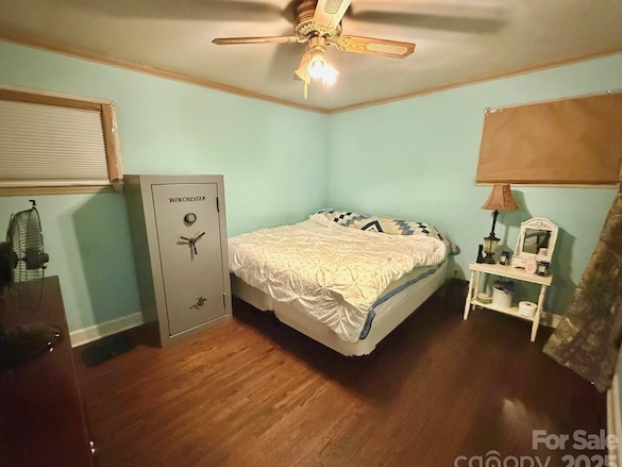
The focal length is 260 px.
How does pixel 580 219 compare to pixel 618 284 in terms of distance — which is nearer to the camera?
pixel 618 284

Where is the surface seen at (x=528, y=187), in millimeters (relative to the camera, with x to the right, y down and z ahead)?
(1932, -403, 2418)

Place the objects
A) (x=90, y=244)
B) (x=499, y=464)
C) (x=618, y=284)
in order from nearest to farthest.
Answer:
(x=499, y=464)
(x=618, y=284)
(x=90, y=244)

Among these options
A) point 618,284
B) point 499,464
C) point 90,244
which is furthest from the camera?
point 90,244

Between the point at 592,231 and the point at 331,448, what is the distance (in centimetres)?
257

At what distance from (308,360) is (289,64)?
7.74 feet

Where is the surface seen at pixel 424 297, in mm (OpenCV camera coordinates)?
(1064, 605, 2507)

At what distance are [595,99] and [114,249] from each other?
3999 millimetres

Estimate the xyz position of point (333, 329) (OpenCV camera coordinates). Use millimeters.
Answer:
(140, 623, 1701)

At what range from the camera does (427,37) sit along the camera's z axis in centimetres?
181

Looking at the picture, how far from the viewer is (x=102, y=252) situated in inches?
83.5

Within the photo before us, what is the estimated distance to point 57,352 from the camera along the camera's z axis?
82cm

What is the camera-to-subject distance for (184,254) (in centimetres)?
209

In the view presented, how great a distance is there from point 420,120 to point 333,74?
5.80 ft

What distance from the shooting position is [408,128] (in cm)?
303

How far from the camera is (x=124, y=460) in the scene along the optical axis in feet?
4.02

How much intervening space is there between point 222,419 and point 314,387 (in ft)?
1.89

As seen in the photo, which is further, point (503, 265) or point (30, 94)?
point (503, 265)

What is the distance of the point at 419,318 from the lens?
8.35ft

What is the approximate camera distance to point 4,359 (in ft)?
2.49

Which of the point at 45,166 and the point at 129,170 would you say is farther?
the point at 129,170

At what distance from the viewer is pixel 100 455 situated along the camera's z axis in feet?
4.06

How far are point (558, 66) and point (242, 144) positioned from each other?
2838 mm
